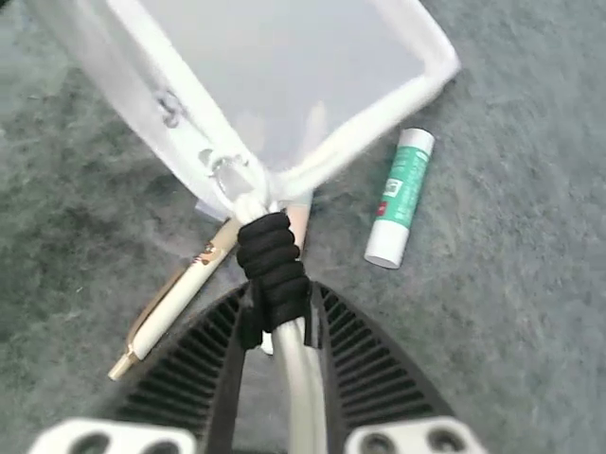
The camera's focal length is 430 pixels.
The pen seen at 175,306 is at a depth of 0.212m.
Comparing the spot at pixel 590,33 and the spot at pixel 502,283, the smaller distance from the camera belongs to the spot at pixel 502,283.
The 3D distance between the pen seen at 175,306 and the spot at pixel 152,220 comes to 0.047m.
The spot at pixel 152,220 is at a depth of 0.224m.
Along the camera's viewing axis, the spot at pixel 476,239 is 0.264m out.
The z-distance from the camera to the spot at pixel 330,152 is 0.166m.
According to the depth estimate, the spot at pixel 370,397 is 0.087m from the camera.
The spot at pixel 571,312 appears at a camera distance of 0.267m.
